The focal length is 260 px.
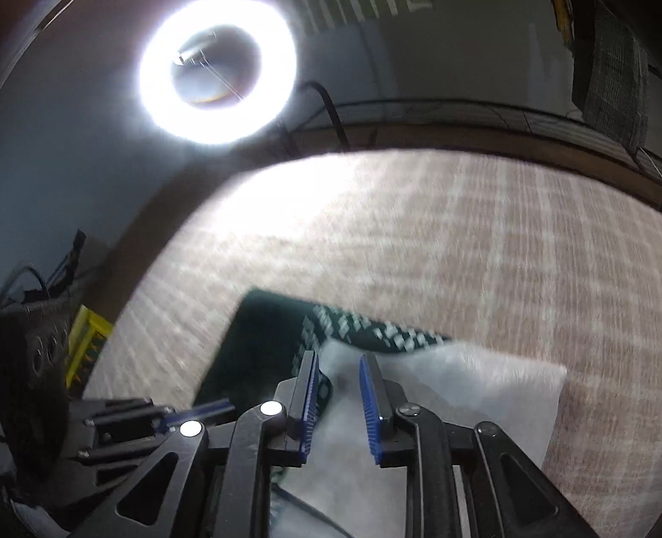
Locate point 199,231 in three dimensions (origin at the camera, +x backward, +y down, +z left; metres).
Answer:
(-0.411, -0.067, 0.225)

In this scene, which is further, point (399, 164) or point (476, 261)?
point (399, 164)

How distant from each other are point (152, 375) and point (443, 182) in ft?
1.30

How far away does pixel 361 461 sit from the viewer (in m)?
0.10

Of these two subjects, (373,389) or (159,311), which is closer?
(373,389)

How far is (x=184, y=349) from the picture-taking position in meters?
0.24

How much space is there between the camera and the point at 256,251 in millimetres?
299

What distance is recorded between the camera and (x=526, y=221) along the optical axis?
18.6 centimetres

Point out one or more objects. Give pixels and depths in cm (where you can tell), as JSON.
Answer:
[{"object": "ring light", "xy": [218, 71]}, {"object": "white panel", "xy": [459, 386], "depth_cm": 10.2}]

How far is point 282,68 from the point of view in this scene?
33.7 cm

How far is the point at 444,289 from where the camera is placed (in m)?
0.18

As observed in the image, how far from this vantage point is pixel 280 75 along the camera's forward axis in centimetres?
34.7

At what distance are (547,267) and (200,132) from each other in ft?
1.71

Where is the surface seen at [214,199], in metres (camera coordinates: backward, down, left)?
(-0.484, -0.143, 0.234)

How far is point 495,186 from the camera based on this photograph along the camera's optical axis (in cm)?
22.7

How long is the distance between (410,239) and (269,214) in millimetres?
198

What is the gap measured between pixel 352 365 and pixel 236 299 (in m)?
0.17

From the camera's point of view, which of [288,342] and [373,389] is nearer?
[373,389]
